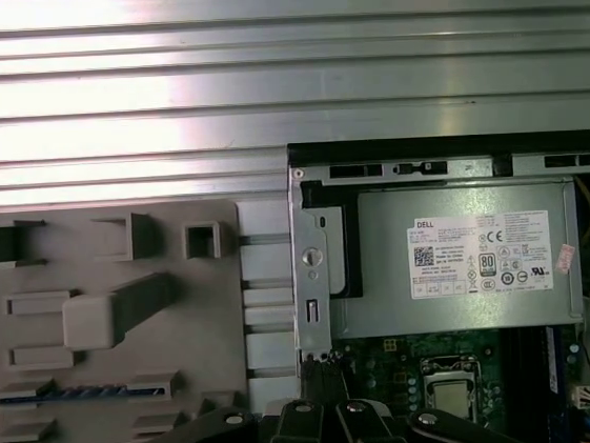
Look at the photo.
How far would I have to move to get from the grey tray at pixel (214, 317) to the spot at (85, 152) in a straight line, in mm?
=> 190 millimetres.
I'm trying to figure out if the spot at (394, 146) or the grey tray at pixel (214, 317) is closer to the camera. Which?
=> The spot at (394, 146).
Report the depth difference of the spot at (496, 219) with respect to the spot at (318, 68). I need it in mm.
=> -159 millimetres.
